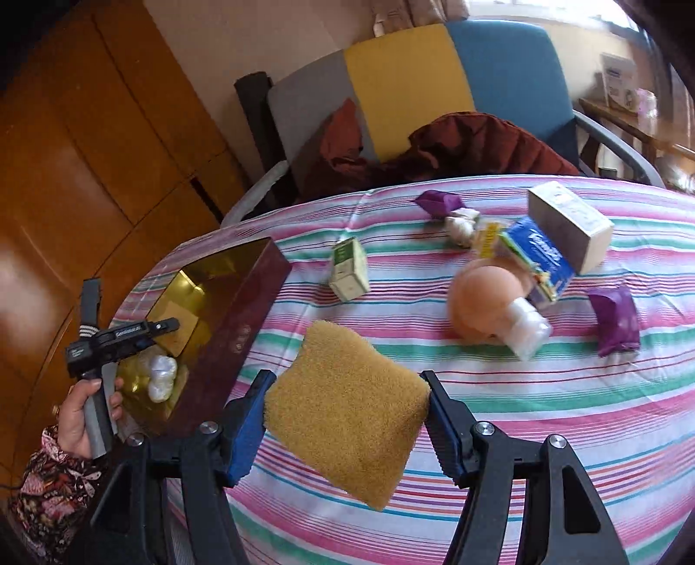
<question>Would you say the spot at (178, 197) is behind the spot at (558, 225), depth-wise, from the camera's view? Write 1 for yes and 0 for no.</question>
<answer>1</answer>
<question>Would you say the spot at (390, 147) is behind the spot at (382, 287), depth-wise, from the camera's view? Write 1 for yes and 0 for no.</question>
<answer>1</answer>
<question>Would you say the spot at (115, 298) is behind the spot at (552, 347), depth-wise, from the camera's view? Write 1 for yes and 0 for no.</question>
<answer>1</answer>
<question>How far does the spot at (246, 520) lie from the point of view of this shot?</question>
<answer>Estimated at 15.7 centimeters.</answer>
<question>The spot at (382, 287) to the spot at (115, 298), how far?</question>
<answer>Roughly 105.1 centimeters in a straight line.</answer>
